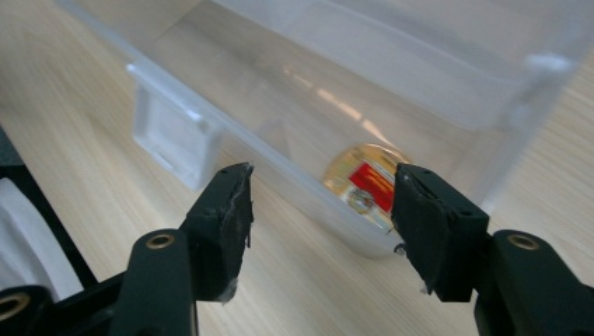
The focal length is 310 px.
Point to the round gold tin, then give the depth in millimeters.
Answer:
[364, 181], 207 millimeters

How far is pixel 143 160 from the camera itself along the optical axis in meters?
0.261

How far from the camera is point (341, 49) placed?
0.944 ft

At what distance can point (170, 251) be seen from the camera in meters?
0.067

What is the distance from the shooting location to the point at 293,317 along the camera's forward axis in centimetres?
20.6

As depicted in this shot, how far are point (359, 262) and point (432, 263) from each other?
0.464ft

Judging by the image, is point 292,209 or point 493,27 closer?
point 292,209

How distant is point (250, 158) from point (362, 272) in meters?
0.124

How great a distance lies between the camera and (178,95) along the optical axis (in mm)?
163

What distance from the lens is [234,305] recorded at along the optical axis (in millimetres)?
212

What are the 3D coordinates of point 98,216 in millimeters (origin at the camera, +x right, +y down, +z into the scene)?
(-160, 39, 246)

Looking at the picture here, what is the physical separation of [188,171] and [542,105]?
284mm

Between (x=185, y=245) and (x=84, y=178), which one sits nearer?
(x=185, y=245)

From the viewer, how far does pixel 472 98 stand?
0.847 ft

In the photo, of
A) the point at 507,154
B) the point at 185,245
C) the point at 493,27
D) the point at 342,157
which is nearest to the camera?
the point at 185,245

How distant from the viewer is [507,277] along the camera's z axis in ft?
0.202

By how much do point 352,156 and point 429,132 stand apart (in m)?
0.081

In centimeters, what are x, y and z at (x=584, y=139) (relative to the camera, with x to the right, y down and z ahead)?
(22.6, -2.3, 23.7)
